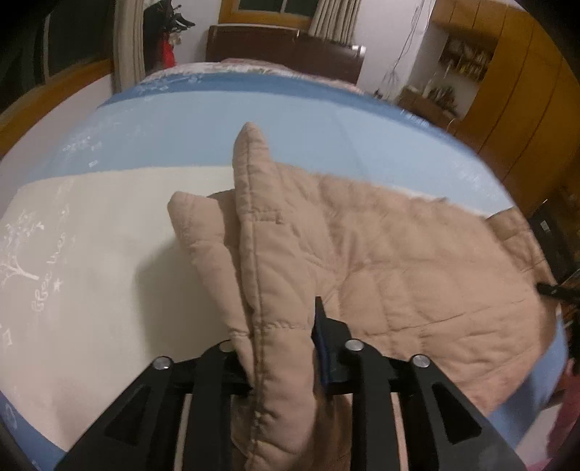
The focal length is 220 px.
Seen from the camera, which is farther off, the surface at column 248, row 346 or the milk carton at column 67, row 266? I don't see a milk carton.
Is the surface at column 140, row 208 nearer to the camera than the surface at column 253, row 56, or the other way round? the surface at column 140, row 208
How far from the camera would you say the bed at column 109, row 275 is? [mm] 156 mm
